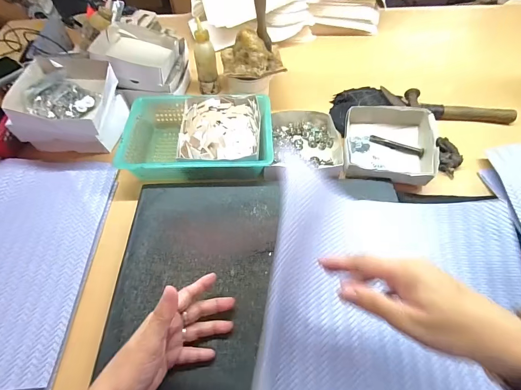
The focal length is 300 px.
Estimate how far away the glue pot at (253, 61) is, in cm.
58.6
